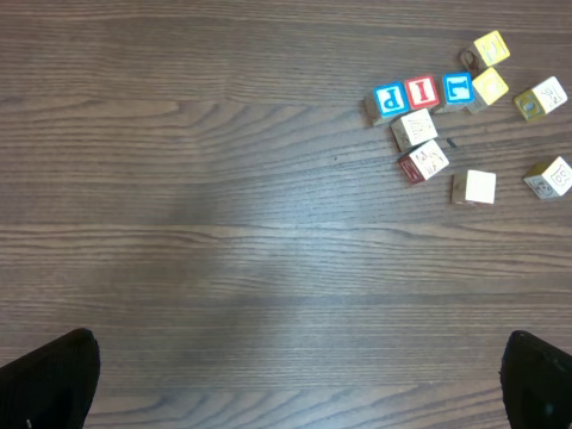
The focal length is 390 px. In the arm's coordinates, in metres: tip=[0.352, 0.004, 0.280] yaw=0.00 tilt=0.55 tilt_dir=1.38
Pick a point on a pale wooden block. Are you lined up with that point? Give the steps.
Pale wooden block: pixel (414, 129)
Spot straight below the gripper: (259, 274)
Offset right in the picture ≈ 0.147 m
Offset up in the picture ≈ 0.142 m
Picture right, in the arm's axes = (cos(yaw), sin(yaw)) = (cos(0.00), sin(0.00)) = (1.000, 0.000)
Picture up, in the arm's axes = (-sin(yaw), cos(yaw)) = (0.000, 1.000)
Move = offset right × picture right + offset up × picture up = 0.147 × (1.000, 0.000) + 0.142 × (0.000, 1.000) = (0.147, 0.142) m
Goal = tip + move = (0.352, 0.004) + (0.147, 0.142) = (0.499, 0.146) m
Length of the move = √(0.147² + 0.142²) = 0.204 m
Lined up (within 0.02 m)? 0.204 ≥ 0.02, so no
